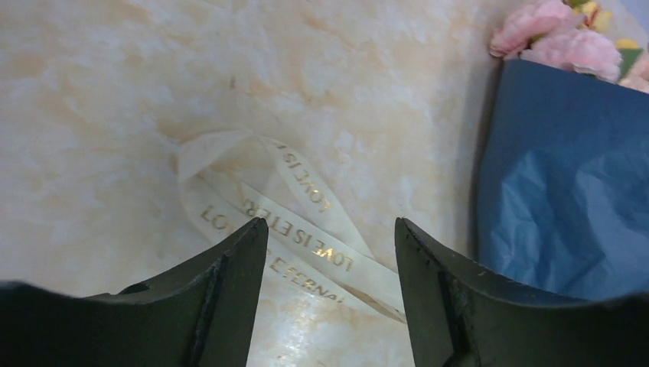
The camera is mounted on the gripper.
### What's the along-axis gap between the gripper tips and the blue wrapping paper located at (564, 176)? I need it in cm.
6.4 cm

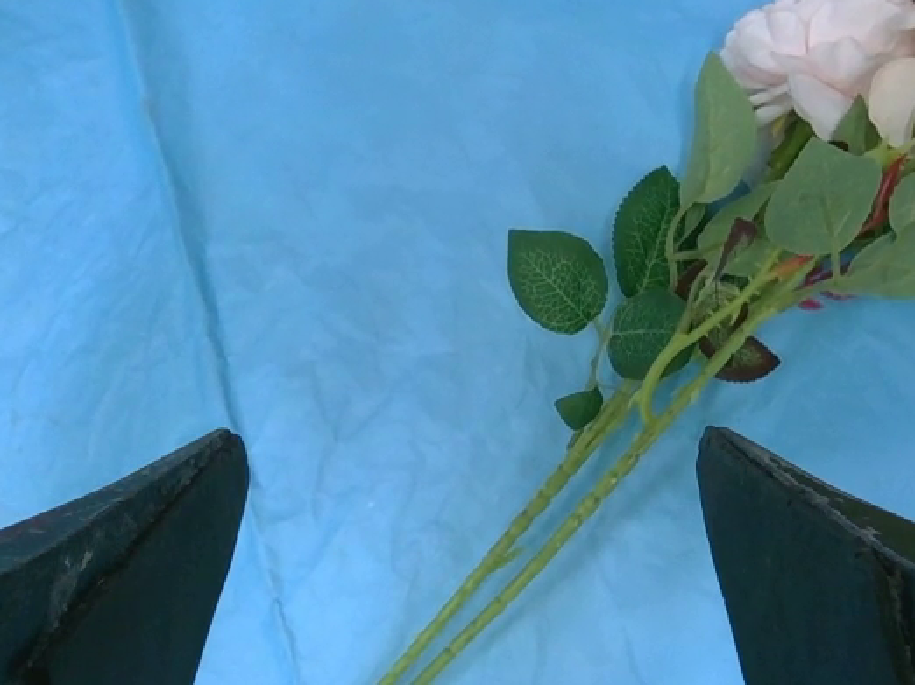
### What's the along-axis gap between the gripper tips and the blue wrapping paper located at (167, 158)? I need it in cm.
20.3 cm

